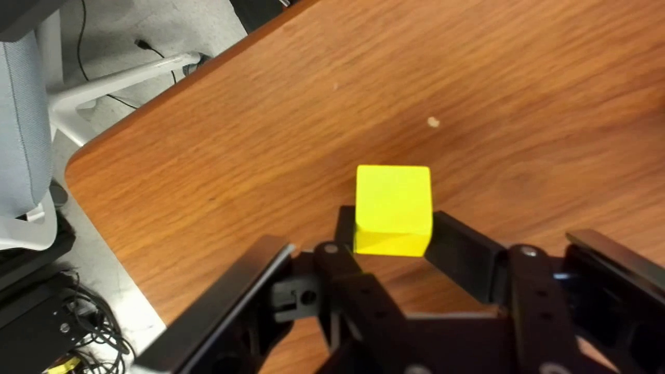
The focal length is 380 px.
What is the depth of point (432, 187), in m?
0.182
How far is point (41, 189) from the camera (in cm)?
58.8
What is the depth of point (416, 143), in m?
0.177
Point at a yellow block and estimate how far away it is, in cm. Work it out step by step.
Location: (394, 198)
Endpoints: (392, 255), (395, 165)
Apparent span = √((395 - 392)² + (255 - 165)²) = 90 px
Physical span ≈ 3.7 cm
Depth = focal length · physical span / apparent span = 380 · 3.7 / 90 = 15.6 cm
